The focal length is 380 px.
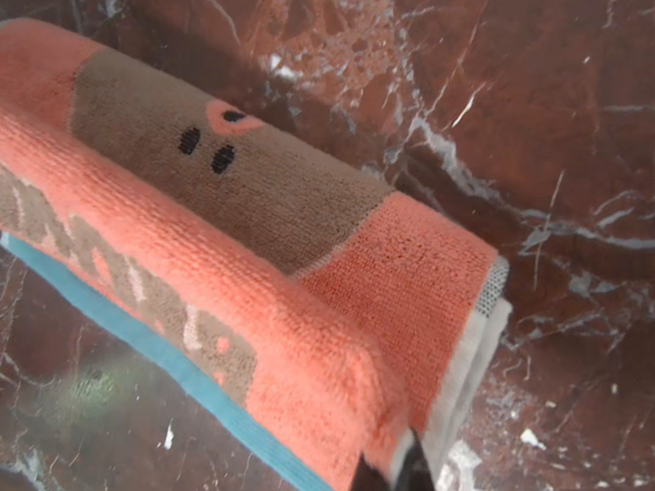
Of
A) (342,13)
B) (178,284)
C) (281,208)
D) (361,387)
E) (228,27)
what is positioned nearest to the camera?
(361,387)

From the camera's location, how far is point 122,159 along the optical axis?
175 millimetres

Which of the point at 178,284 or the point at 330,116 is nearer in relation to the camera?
the point at 178,284

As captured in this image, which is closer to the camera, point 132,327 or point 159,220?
point 159,220

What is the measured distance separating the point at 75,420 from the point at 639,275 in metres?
0.288

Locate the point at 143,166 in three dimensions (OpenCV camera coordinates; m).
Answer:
(-0.075, -0.032, 0.172)

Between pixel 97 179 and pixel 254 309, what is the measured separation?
70mm

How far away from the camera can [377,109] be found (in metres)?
0.163

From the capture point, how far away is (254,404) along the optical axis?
119 mm

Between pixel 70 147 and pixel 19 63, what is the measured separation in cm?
8.8

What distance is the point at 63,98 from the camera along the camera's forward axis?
18.8 centimetres

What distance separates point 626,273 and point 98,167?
18.9cm

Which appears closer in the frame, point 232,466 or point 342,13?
point 342,13

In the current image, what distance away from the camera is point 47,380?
0.248 metres

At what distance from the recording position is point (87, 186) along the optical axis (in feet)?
0.442

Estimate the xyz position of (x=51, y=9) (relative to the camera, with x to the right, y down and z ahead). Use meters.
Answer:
(-0.157, -0.130, 0.243)

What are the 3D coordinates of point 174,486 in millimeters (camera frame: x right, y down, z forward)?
(-75, 114, 213)

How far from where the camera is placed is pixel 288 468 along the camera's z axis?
171 millimetres

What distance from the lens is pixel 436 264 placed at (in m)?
0.119

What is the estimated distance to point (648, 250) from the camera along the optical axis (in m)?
0.121

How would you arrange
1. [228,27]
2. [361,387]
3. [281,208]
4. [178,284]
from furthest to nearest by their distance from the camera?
1. [228,27]
2. [281,208]
3. [178,284]
4. [361,387]

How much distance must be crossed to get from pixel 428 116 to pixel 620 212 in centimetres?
8.2

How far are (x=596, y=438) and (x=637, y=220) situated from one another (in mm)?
79
